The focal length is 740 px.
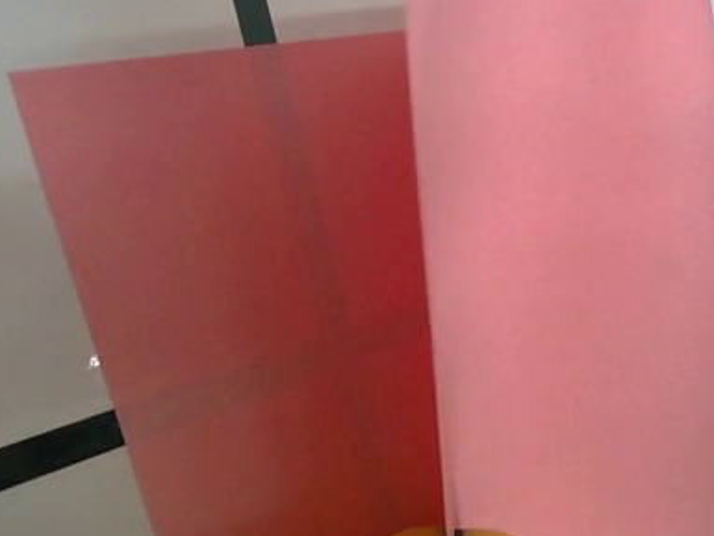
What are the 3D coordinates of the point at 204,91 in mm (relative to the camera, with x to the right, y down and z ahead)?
(-16, -19, 83)

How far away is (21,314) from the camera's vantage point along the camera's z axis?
7.4 cm

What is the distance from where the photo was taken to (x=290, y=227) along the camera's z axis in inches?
3.43

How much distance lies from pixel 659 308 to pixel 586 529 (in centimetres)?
3.4

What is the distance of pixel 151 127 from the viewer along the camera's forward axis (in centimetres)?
8.0

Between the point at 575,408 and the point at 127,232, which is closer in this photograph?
the point at 127,232

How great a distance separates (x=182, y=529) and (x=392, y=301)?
0.04 meters

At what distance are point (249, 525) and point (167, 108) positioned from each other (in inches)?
1.84

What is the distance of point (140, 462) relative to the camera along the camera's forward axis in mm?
79

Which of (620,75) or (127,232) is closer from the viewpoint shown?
(127,232)

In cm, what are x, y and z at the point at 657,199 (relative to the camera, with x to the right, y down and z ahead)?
(4.5, -1.0, 10.5)

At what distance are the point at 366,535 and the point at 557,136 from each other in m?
0.06

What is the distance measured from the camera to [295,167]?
88mm

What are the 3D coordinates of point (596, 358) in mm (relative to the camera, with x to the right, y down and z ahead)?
(34, 13, 101)

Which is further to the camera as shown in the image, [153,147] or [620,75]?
[620,75]

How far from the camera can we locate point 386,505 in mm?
92

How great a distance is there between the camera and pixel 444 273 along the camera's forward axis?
0.305 ft

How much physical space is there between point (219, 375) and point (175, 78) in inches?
1.27

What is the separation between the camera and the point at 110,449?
78 mm

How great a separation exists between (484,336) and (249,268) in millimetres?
31

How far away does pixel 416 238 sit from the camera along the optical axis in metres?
0.09
